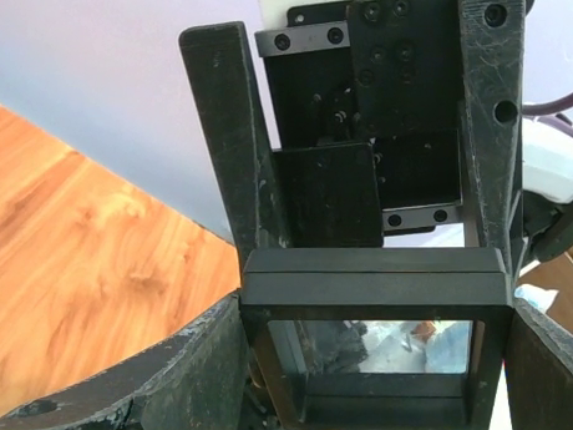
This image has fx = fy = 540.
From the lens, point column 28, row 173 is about 0.636 metres away.
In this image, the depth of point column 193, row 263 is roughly 0.692 metres.
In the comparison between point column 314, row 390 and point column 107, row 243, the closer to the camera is point column 314, row 390.
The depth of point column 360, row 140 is 0.206 metres.
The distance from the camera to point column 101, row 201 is 0.675 metres.
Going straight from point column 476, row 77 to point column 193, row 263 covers 0.558 metres.
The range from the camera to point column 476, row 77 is 0.173 metres.
